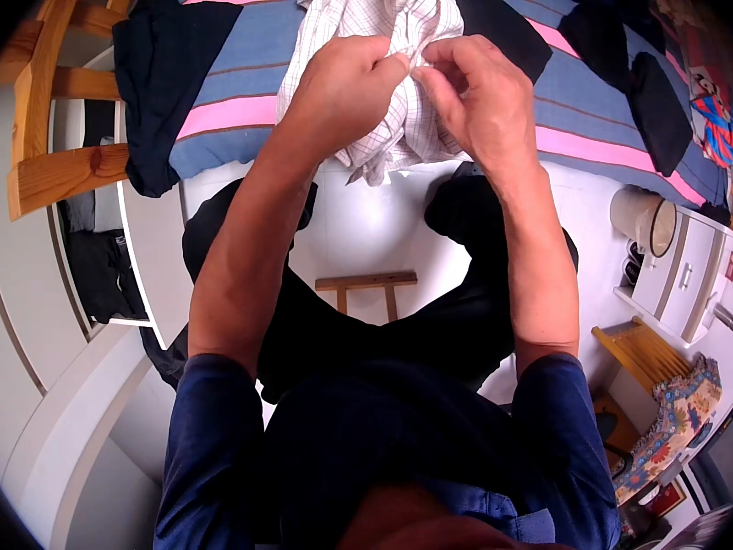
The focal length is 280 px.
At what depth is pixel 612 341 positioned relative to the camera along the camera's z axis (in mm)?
907

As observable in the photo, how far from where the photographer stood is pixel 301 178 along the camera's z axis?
18.5cm

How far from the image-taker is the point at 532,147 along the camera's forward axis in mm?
183

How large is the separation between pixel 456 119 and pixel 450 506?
0.941ft

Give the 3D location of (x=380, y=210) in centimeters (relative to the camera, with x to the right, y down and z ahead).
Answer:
(3.9, -18.5, 79.8)

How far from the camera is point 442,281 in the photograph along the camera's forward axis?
833 millimetres

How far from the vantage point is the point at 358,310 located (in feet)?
3.42

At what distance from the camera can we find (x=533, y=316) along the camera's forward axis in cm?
26.9

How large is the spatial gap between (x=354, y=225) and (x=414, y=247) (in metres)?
0.19

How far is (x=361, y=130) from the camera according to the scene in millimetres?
179

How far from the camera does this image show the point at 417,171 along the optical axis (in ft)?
2.49

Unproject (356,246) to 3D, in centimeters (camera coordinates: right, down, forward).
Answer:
(-3.1, -8.5, 84.4)

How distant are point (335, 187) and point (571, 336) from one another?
677 mm

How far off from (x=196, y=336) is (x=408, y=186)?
2.228 ft

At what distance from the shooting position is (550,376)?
237 millimetres

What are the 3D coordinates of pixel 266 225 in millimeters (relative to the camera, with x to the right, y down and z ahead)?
(-75, -37, 199)

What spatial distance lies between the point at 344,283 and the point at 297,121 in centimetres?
69.1
